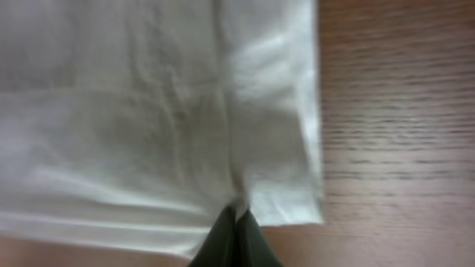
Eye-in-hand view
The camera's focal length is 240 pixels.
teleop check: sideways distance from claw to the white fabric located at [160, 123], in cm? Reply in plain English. Around 3.3 cm to the left.
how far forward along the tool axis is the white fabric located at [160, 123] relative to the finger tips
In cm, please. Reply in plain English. The white fabric located at [160, 123]: 2.6 cm.
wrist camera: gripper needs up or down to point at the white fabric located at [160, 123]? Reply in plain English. Camera frame says up.
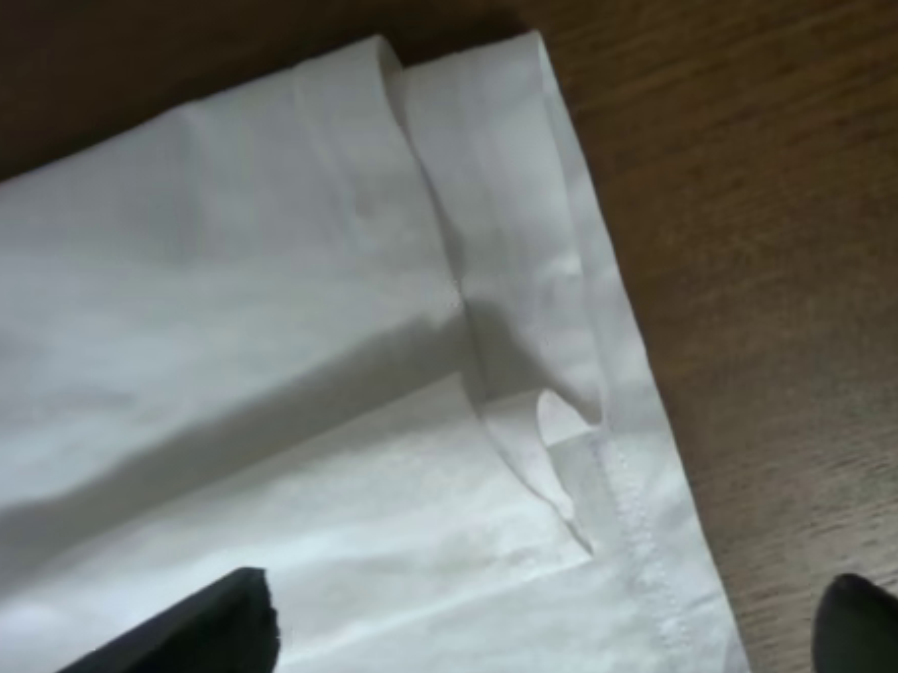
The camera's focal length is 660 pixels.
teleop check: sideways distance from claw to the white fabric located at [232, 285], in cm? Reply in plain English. Around 7.7 cm to the left.
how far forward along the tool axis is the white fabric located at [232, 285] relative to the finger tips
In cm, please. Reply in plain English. The white fabric located at [232, 285]: 8.2 cm.
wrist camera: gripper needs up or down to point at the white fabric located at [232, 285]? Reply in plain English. Camera frame says up.
